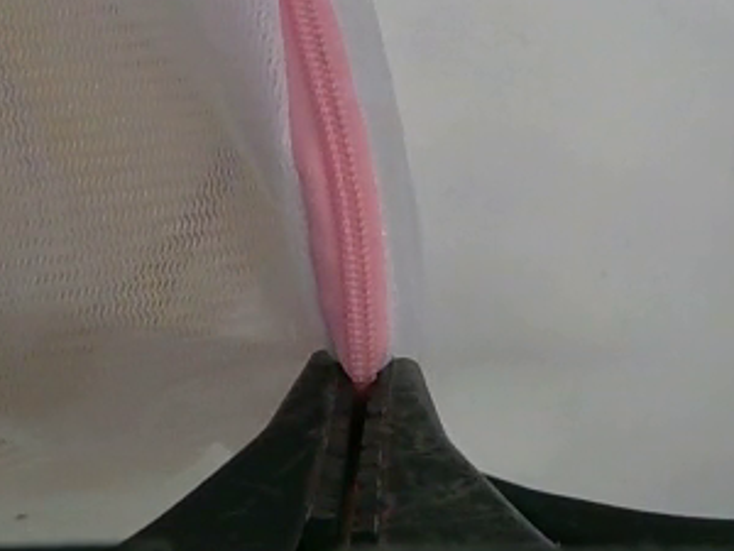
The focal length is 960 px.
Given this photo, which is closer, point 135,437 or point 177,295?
point 177,295

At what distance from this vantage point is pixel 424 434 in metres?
0.11

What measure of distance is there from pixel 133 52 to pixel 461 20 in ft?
0.49

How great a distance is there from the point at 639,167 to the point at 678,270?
0.08m

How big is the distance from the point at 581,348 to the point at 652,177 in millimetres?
90

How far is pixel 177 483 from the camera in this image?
28.5cm

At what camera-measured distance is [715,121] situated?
1.606 ft

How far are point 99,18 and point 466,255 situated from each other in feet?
0.63

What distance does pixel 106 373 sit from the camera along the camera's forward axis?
24.8cm

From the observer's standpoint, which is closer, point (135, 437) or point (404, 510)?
point (404, 510)

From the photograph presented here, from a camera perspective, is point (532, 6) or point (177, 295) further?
point (532, 6)

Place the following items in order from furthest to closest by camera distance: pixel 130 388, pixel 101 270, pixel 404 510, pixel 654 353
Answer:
pixel 654 353, pixel 130 388, pixel 101 270, pixel 404 510

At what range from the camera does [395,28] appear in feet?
1.04

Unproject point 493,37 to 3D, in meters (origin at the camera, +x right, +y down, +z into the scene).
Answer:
(0.047, -0.088, 0.351)

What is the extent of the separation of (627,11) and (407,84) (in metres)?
0.14

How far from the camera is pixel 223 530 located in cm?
8.2

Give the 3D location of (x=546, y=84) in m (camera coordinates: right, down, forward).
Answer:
(0.072, -0.077, 0.382)

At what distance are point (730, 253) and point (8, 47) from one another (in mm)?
441

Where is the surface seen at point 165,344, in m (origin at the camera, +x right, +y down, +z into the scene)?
(-0.051, 0.017, 0.245)

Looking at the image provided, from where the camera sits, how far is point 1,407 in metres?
0.24

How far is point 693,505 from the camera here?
61.3cm

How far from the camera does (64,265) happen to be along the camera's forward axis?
0.23 m

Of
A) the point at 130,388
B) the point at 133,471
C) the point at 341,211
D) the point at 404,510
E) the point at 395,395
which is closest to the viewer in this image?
the point at 404,510
